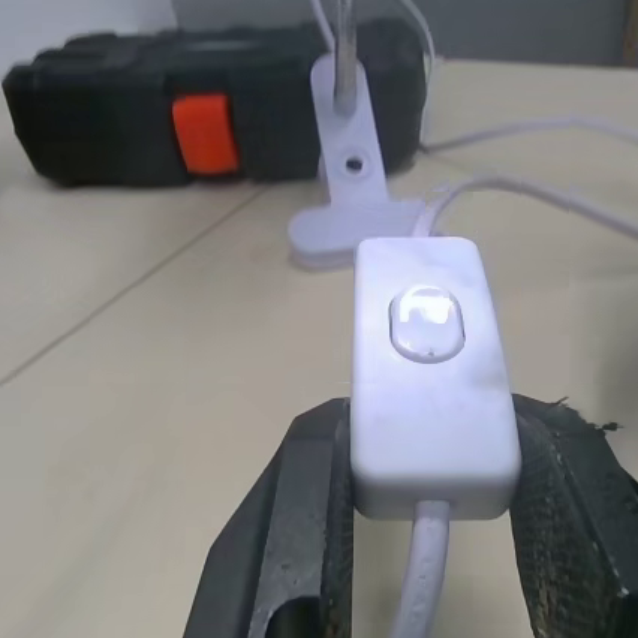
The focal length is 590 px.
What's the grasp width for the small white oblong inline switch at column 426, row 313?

1.1cm

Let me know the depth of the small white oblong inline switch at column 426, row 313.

9.4cm

